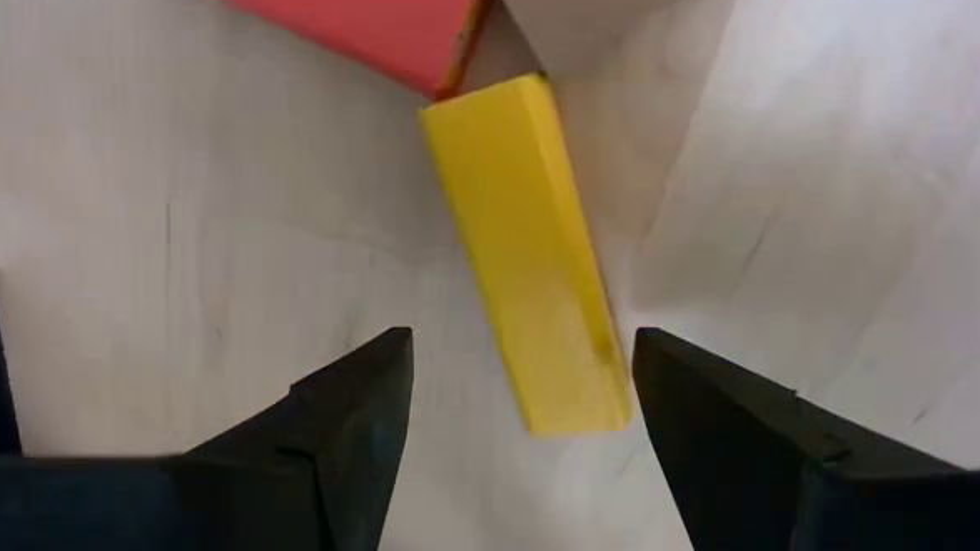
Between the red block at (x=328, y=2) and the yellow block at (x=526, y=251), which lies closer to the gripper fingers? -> yellow block
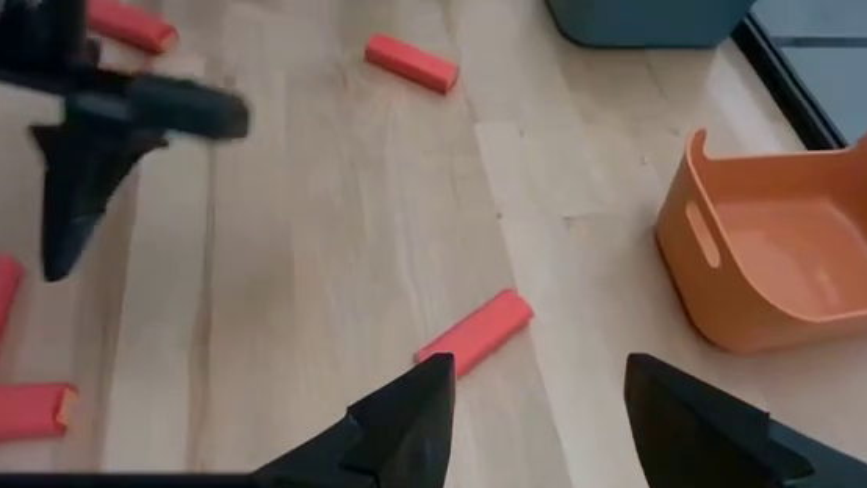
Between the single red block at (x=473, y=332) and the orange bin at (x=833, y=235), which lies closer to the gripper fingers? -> single red block
